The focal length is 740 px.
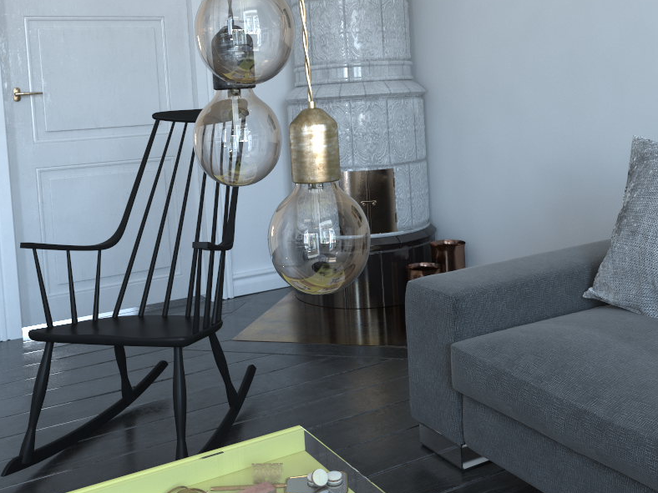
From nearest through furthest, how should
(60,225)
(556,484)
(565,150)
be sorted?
(556,484) < (565,150) < (60,225)

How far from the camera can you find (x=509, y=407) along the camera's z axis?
1766mm

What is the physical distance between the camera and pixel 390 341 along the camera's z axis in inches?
123

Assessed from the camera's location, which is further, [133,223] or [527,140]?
[133,223]

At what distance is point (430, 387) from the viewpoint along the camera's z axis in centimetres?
210

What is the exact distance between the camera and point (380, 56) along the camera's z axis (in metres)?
3.48

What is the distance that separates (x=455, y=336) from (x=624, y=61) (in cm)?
141

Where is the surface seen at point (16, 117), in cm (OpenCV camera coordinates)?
(-147, -60, 337)

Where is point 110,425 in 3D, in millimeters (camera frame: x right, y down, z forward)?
(-705, 572, 2467)

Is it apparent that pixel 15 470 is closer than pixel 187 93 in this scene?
Yes

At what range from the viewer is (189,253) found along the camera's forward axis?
153 inches

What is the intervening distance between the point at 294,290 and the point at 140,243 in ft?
2.79

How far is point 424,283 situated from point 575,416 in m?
0.59

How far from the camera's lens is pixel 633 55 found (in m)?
2.66

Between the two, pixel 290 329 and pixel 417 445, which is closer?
pixel 417 445

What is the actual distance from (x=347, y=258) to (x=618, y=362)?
137 centimetres

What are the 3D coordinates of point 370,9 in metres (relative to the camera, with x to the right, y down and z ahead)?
(0.20, -1.13, 3.42)

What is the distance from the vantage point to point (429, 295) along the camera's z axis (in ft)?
6.66

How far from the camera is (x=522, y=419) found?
175 cm

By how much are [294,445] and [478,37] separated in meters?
8.47

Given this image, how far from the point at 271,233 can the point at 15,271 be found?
3.21m

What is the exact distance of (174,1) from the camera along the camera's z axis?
11.9ft

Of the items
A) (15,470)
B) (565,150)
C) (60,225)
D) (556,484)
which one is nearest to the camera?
(556,484)
